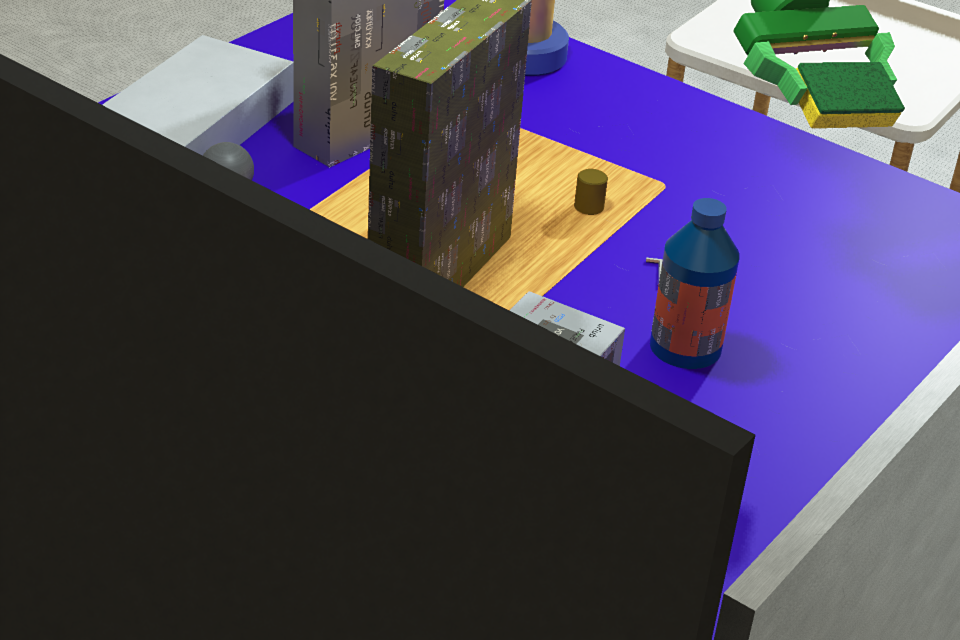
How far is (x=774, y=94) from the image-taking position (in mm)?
2464

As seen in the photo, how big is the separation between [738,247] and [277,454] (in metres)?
0.833

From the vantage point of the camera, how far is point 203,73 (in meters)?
1.822

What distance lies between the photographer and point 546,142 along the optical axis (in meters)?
1.849

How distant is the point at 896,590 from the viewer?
1.176 m

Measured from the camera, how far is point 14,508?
1236 millimetres

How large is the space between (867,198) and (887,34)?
0.268 metres

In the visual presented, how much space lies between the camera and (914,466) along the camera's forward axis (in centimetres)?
105.8

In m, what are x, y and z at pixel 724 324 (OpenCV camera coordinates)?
(0.226, 0.004, 1.520)

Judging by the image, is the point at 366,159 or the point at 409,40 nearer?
the point at 409,40

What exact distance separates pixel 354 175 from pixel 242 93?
0.511 ft

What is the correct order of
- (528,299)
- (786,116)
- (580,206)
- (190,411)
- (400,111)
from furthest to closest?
(786,116)
(580,206)
(528,299)
(400,111)
(190,411)

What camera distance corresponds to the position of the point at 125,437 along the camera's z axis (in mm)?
1086

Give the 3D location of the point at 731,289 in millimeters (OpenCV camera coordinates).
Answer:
(229, -28, 1498)

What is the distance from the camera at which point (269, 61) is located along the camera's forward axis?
1855mm

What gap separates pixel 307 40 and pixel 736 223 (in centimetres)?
49.0

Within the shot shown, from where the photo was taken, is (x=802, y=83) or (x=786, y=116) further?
(x=786, y=116)
